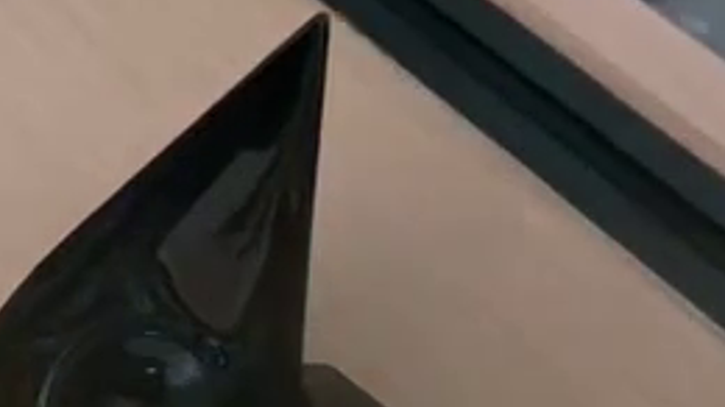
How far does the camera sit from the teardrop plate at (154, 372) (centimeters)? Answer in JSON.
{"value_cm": 11.8}
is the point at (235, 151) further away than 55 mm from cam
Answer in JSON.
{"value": true}
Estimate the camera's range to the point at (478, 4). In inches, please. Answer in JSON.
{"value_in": 6.3}
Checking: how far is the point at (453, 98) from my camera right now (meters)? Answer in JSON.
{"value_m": 0.138}
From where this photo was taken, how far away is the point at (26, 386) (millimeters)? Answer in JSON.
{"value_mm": 121}
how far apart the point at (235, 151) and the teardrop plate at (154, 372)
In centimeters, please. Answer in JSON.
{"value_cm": 3.1}
